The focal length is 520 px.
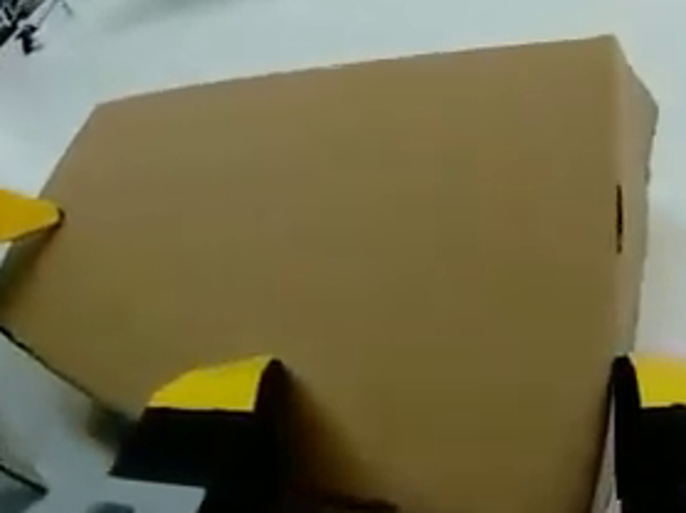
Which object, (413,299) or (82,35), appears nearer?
(413,299)

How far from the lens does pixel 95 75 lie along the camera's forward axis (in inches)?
24.79

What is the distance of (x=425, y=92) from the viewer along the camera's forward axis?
0.158 meters

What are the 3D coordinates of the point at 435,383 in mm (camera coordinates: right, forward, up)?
(19, 112, -29)

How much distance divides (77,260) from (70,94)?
0.546 m

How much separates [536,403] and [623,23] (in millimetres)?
276

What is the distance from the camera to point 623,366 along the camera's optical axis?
3.84 inches

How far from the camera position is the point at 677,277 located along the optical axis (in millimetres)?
183

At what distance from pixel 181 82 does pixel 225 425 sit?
453 millimetres

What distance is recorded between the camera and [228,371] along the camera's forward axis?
4.59 inches

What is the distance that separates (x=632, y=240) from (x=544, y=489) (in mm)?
72

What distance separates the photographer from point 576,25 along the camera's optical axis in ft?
0.926

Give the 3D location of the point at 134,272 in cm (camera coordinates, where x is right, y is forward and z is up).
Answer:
(-7.5, 17.8, -0.9)

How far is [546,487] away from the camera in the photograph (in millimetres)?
91

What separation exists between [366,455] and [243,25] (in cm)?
48.3

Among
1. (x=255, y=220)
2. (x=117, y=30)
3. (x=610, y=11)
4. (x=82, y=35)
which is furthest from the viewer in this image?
(x=82, y=35)

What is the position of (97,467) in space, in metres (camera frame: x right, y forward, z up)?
(-0.150, 0.272, -0.133)

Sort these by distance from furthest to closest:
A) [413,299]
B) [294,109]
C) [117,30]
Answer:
1. [117,30]
2. [294,109]
3. [413,299]

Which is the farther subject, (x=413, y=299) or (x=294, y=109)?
(x=294, y=109)

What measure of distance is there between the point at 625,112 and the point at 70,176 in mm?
252

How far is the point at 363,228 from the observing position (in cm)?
14.2

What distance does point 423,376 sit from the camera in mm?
114

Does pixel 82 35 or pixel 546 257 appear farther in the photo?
pixel 82 35
